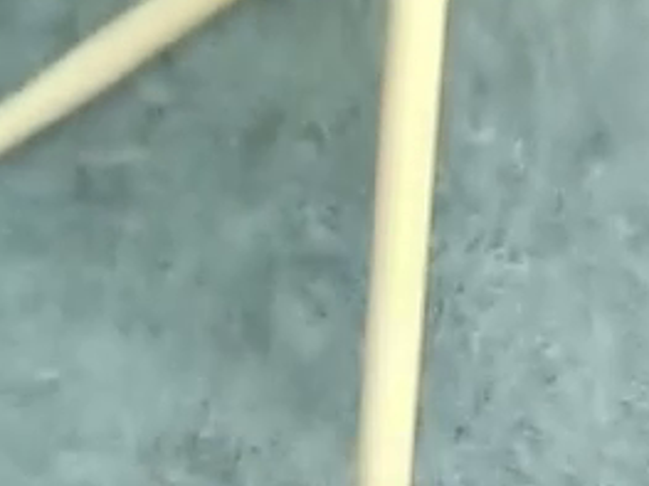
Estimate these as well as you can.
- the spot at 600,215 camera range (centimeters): 14.3
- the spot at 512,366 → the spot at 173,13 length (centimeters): 6.2
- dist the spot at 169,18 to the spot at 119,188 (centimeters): 2.2
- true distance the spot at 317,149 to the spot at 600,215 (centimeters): 3.8
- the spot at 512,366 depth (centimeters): 14.6
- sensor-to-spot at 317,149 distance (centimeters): 14.4
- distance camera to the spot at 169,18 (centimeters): 14.1
